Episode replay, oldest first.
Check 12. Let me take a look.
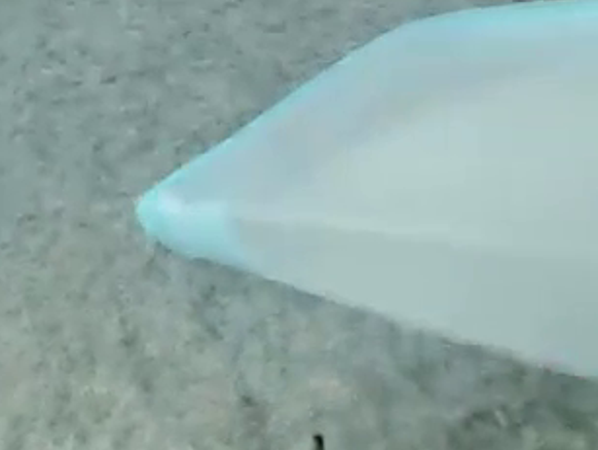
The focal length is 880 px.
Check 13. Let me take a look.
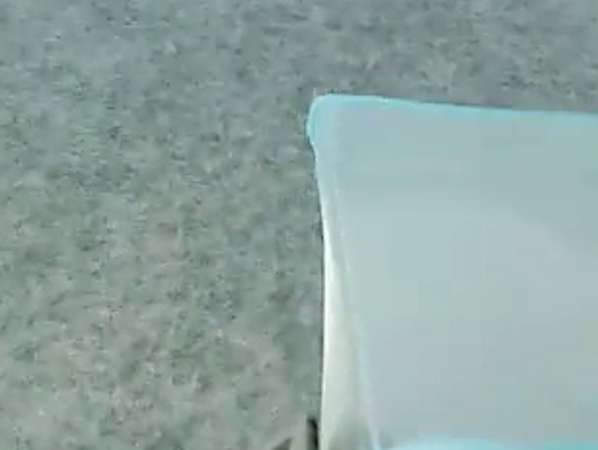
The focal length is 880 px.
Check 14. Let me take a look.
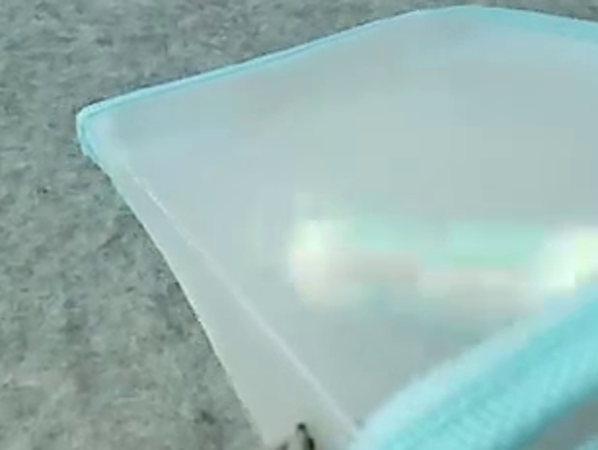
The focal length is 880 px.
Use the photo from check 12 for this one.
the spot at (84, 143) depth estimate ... 0.342 m
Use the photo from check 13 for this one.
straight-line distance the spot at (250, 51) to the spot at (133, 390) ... 0.133 m
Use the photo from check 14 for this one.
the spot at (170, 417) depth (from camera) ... 0.224 m
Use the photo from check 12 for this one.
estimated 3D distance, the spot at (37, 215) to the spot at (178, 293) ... 0.065 m
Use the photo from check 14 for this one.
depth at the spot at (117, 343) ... 0.240 m
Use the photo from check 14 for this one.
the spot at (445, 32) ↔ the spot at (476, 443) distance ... 0.213 m
